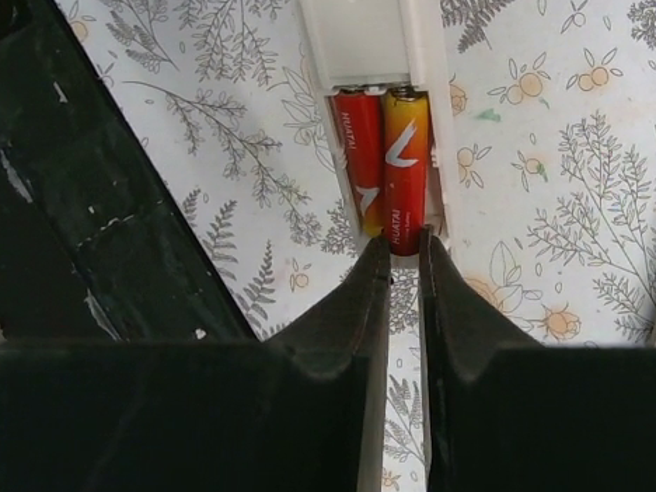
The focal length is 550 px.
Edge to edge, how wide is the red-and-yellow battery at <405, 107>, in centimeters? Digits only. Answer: 1.0
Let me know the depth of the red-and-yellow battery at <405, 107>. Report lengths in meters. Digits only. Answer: 0.122
